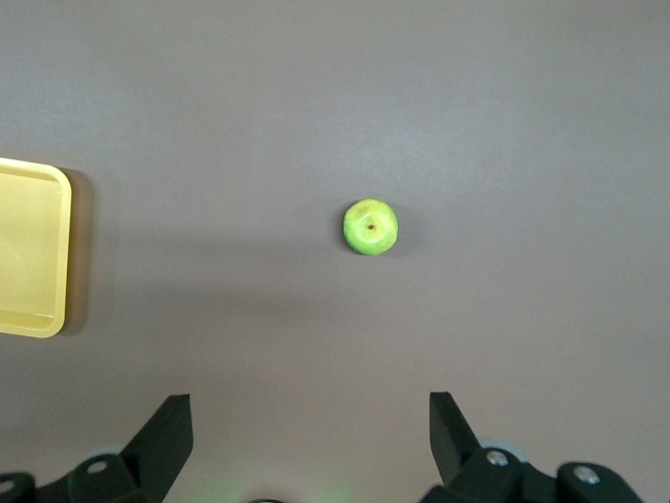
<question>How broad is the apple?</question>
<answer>73 mm</answer>
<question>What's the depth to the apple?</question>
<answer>555 mm</answer>
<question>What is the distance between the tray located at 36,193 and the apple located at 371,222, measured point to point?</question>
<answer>506 mm</answer>
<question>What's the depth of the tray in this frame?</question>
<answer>606 mm</answer>
